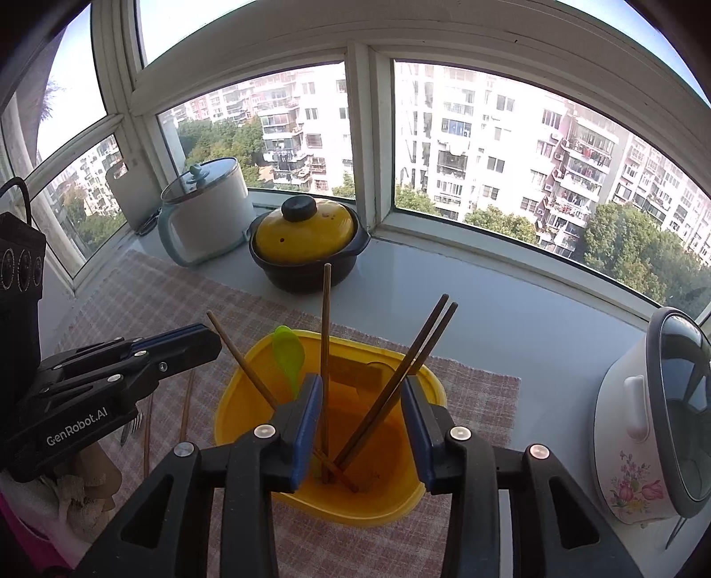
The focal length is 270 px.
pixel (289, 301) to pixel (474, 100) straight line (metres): 0.411
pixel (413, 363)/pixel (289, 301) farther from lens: pixel (289, 301)
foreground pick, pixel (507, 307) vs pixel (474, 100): pixel (474, 100)
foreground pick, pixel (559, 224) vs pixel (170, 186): pixel (559, 224)
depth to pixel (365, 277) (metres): 0.425
